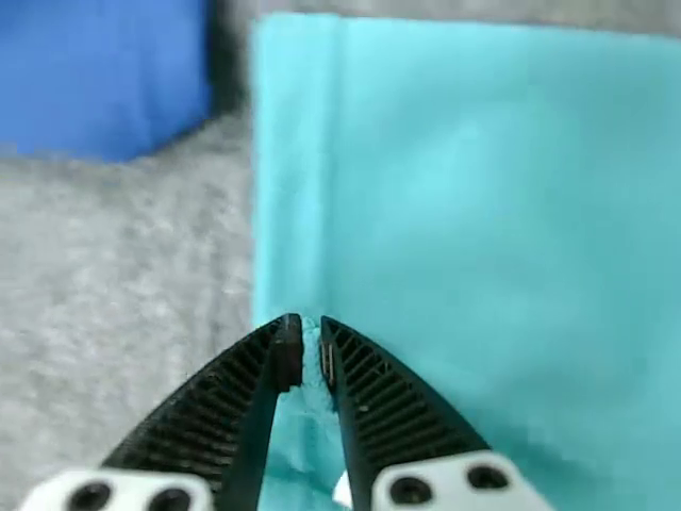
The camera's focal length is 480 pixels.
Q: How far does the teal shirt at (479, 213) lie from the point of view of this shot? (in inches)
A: About 4.8 inches
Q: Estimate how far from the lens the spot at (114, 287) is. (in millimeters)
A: About 139 millimeters
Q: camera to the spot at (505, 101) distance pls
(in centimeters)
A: About 11.8 centimeters
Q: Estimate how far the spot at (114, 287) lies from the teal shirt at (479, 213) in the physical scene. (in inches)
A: About 4.0 inches
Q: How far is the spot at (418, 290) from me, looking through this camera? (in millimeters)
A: About 127 millimeters
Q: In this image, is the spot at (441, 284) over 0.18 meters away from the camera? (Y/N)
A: N
